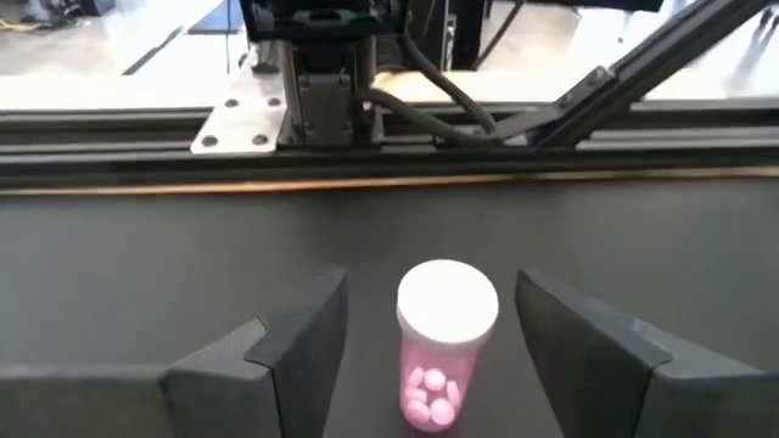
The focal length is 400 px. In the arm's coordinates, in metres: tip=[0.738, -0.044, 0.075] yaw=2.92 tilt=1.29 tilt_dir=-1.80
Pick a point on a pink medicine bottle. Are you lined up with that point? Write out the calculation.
Pink medicine bottle: at (447, 296)
Going straight down, the gripper lands at: (429, 291)
Gap right in the image ≈ 0.004 m
Gap up in the image ≈ -0.005 m
Image right, in the arm's axes = (cos(yaw), sin(yaw)) = (cos(2.92), sin(2.92)) = (-0.976, 0.220)
Image up, in the arm's axes = (-sin(yaw), cos(yaw)) = (-0.220, -0.976)
Move = gap right × image right + gap up × image up = 0.004 × (-0.976, 0.220) + (-0.005) × (-0.220, -0.976) = (-0.003, 0.006) m
Goal = tip + move = (0.738, -0.044) + (-0.003, 0.006) = (0.735, -0.038) m
Length of the move = √((-0.003)² + 0.006²) = 0.007 m
Lined up (within 0.02 m)? 0.007 < 0.02, so yes
